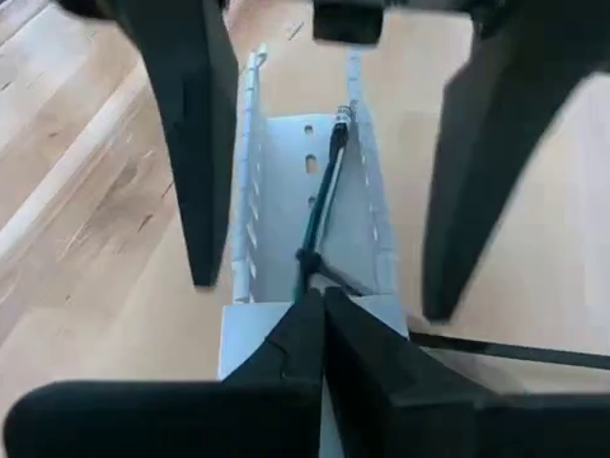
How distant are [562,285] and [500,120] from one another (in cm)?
10.2

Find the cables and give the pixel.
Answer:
(327,180)

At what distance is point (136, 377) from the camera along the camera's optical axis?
15.2cm

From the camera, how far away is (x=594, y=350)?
5.82 inches

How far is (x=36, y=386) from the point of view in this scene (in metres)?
0.15

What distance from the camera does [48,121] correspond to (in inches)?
9.39

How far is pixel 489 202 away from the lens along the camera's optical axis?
9.4 centimetres

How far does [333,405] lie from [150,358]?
0.305ft

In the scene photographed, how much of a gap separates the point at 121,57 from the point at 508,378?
0.28 meters

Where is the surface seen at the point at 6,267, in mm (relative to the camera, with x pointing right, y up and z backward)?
(-139, -18, -183)

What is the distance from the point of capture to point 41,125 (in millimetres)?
237

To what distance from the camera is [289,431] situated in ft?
0.12

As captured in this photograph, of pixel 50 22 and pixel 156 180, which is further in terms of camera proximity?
pixel 50 22

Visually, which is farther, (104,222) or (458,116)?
(104,222)

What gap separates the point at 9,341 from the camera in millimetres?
163

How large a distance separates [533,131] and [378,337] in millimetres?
55

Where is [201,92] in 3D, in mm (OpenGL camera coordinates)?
(-23, 31, -92)

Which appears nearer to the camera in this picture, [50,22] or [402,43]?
[402,43]

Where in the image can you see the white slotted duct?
(305,158)
